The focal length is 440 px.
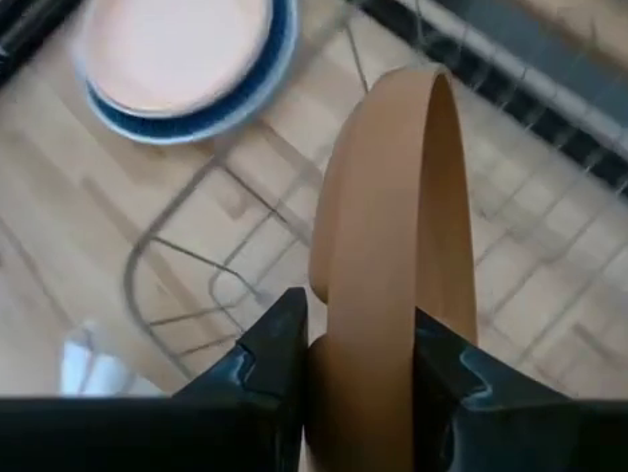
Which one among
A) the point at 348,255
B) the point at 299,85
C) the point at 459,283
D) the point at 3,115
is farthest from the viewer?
the point at 3,115

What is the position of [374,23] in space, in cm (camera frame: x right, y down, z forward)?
(5.7, -20.1, 41.1)

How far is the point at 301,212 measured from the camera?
0.393 m

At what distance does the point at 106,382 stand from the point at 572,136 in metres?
0.402

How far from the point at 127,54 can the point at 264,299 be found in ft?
0.922

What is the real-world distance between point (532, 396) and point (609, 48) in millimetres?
415

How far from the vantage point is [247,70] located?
0.387 meters

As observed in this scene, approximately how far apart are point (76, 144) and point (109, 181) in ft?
0.203

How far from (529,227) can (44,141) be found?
1.600 ft

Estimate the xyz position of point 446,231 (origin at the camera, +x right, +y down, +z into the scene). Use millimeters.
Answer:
(59, -2, 195)

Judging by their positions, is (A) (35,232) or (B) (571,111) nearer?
(B) (571,111)

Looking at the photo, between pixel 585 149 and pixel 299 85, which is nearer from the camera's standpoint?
pixel 585 149

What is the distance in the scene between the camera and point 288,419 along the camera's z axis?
0.063 meters

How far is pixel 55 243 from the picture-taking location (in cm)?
43.5

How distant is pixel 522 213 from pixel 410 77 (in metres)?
0.293

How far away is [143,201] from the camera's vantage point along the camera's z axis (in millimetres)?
424

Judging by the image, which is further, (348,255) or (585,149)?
(585,149)

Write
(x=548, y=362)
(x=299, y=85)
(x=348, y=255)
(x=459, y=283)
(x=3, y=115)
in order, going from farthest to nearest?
(x=3, y=115) > (x=299, y=85) > (x=548, y=362) > (x=459, y=283) > (x=348, y=255)

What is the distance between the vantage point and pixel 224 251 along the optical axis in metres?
0.400

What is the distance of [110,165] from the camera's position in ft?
1.439

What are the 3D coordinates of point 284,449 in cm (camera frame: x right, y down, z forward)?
(-0.4, 3.0, 6.1)

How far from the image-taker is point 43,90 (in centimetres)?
47.1

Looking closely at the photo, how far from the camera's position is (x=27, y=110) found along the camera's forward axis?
0.470 metres
